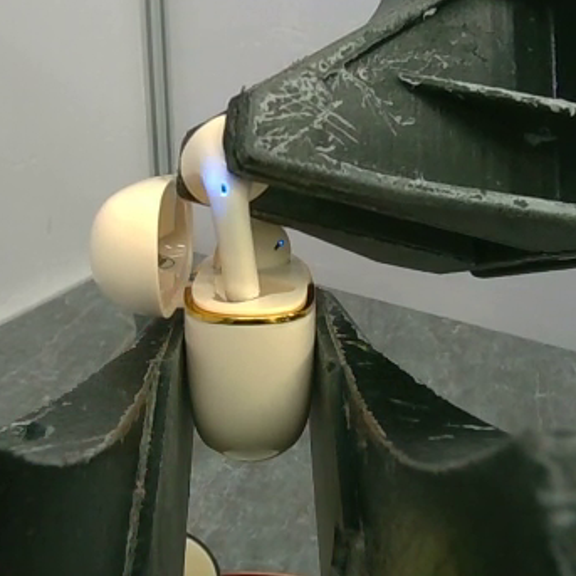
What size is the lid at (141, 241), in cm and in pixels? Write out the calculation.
Real size ≈ 2.2 cm
Edge pixels: (141, 182), (141, 313)
Size in pixels = 313 - 182 = 131 px
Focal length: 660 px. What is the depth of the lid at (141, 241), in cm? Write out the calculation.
Depth = focal length * real size / size in pixels = 660 * 2.2 / 131 = 11.1 cm
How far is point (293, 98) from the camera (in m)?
0.104
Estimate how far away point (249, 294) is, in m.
0.108
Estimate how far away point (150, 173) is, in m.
1.023
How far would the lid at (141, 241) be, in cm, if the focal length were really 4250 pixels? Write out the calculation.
Depth = focal length * real size / size in pixels = 4250 * 2.2 / 131 = 71.4 cm
